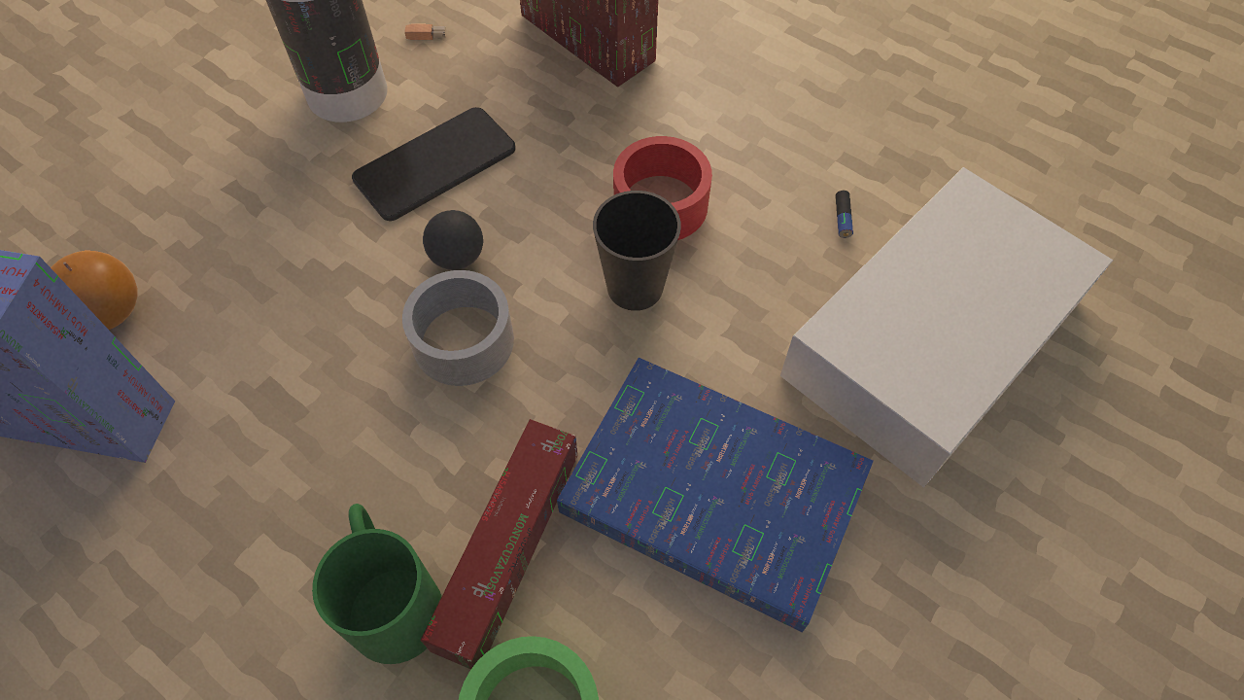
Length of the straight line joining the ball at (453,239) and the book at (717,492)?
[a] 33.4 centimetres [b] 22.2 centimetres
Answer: [a]
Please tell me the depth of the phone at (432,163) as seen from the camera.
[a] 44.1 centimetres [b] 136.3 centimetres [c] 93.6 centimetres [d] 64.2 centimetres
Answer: [c]
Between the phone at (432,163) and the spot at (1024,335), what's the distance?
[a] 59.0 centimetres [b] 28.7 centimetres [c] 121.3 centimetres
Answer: [a]
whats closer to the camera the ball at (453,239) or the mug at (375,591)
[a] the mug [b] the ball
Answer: [a]
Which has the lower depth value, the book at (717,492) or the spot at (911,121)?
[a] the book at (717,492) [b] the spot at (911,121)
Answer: [a]
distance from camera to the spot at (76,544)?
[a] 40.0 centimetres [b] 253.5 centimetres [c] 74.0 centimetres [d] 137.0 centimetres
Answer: [c]
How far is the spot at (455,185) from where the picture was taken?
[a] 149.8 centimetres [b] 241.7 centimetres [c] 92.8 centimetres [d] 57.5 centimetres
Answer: [c]
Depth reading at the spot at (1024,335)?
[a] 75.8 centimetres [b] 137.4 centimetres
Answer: [a]
